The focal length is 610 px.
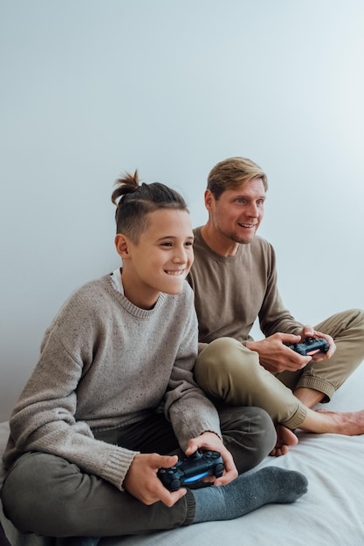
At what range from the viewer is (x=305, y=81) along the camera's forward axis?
2.01 m

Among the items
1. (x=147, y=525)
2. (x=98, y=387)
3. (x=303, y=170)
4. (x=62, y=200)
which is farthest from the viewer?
(x=303, y=170)

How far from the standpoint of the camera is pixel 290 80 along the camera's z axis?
1.98 meters

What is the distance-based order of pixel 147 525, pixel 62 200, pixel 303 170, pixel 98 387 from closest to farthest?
pixel 147 525 < pixel 98 387 < pixel 62 200 < pixel 303 170

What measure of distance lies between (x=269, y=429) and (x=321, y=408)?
37cm

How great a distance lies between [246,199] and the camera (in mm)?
1540

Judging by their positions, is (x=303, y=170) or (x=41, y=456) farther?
(x=303, y=170)

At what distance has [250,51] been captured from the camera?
1.87 meters

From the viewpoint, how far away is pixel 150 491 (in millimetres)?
938

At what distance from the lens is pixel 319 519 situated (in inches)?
40.0

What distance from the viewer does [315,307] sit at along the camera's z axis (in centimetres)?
220

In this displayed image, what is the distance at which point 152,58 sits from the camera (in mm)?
1630

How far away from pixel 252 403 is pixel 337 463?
0.20 m

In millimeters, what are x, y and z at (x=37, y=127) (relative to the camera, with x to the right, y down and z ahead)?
(-345, -349, 1460)

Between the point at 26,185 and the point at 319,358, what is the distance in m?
0.81

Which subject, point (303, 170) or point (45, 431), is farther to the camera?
point (303, 170)

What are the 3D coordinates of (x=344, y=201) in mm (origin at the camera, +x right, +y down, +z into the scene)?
(584, -256, 2191)

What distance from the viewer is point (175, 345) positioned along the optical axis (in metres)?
1.26

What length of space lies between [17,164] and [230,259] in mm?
578

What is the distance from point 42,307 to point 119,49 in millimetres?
689

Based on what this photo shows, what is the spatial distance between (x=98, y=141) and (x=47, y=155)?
143 mm

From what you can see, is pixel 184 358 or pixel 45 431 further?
pixel 184 358

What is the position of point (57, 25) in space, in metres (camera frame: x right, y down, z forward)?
(-0.30, -0.59, 1.45)
